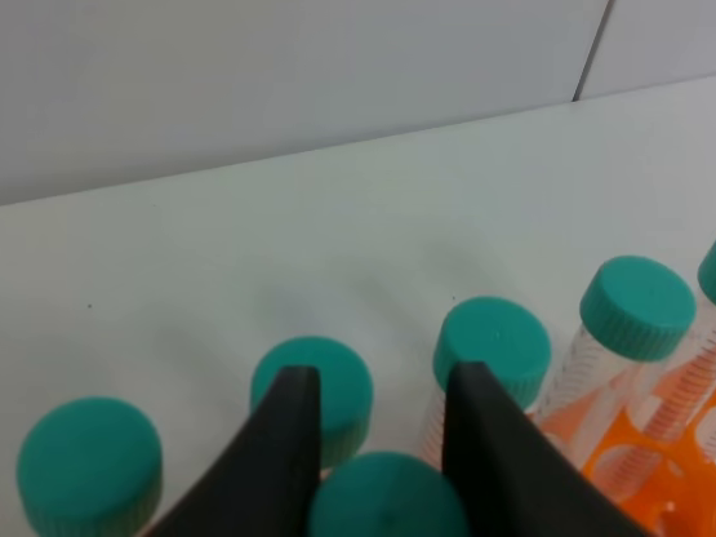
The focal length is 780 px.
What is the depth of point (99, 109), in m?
0.352
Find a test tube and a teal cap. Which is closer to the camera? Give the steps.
Test tube: at (635, 305), depth: about 17.1 cm
Teal cap: at (90, 456), depth: about 12.2 cm
Comparison: 12.2 < 17.1
Closer: teal cap
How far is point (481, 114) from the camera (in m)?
0.469
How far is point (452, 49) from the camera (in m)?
0.422
